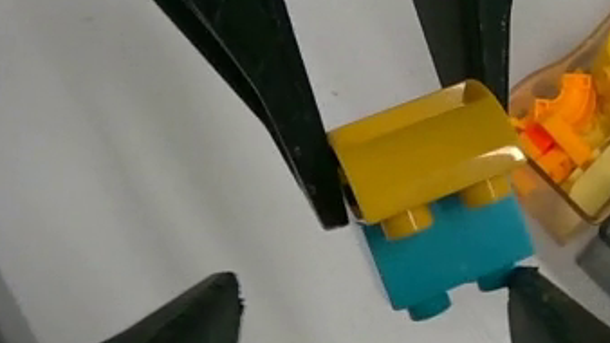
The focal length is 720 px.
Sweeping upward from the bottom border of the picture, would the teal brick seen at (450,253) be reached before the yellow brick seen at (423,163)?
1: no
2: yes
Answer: 2
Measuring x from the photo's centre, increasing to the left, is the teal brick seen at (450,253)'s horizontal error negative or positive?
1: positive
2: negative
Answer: 2
